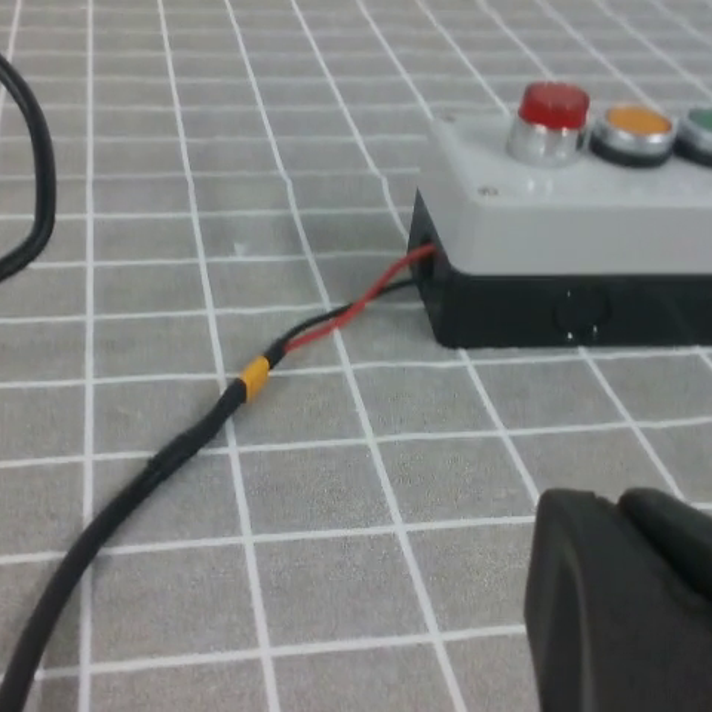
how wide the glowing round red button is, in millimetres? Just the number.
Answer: 22
